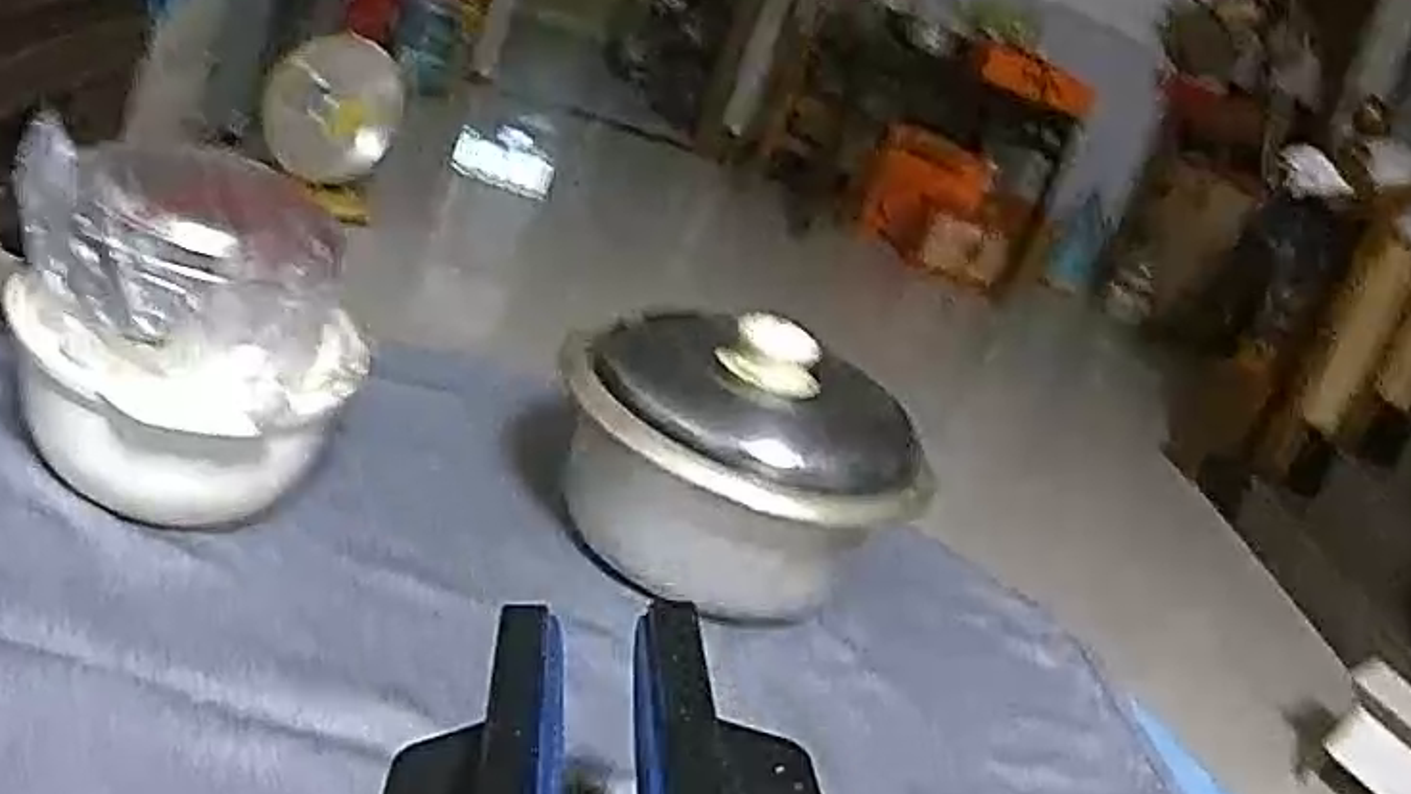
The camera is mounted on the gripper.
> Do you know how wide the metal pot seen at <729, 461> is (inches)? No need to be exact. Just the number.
8
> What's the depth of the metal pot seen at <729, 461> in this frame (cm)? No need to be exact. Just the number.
58
